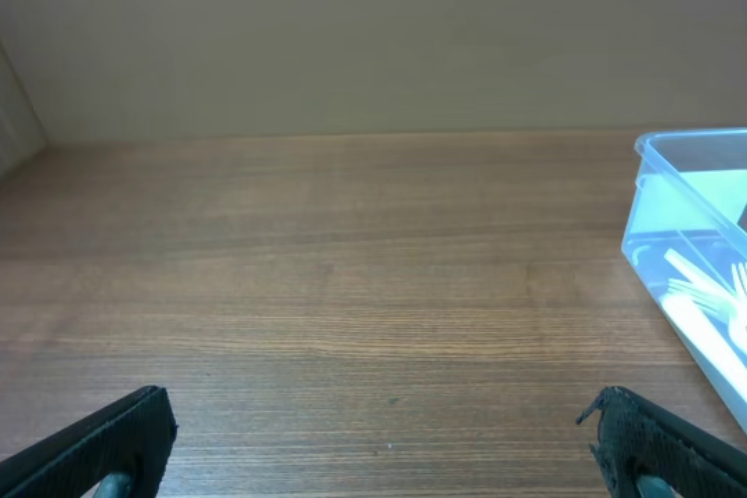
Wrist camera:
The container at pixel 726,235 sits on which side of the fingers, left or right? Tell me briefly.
right

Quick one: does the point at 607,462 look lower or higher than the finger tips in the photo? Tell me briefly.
In the photo, the point at 607,462 appears lower than the finger tips.

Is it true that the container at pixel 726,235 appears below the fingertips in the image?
No.

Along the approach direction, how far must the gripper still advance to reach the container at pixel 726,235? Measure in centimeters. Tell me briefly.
15.6 centimetres from the fingertips.

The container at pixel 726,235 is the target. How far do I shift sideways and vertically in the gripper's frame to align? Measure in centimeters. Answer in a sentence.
It's 19.0 centimetres right and 3.0 centimetres down.

